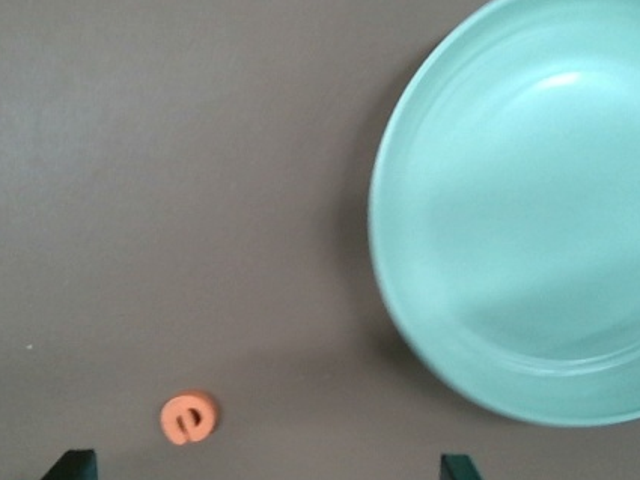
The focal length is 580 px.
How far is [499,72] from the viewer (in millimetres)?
262

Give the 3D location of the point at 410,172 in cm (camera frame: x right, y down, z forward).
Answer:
(4.1, -3.0, 26.4)

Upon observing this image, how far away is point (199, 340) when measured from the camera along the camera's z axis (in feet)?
0.933

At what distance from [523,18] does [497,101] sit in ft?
0.117

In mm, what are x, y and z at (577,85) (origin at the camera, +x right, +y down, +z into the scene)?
(116, -70, 265)

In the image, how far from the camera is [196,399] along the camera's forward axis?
284 mm

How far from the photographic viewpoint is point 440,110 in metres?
0.263

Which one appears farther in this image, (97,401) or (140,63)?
(97,401)

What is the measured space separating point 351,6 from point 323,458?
219 mm

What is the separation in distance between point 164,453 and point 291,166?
6.26 inches

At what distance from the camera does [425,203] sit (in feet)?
0.885

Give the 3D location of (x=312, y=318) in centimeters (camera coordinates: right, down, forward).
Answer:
(-0.4, 3.8, 28.4)

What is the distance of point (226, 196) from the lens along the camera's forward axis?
275 millimetres

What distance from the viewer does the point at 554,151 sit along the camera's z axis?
0.270 metres

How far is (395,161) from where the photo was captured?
0.840ft

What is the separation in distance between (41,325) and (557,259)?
252 millimetres

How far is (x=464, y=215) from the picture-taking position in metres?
0.272

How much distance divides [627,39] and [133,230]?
0.240m

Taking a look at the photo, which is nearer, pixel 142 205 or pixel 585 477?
pixel 142 205

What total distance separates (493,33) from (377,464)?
212mm

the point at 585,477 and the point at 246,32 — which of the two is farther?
the point at 585,477
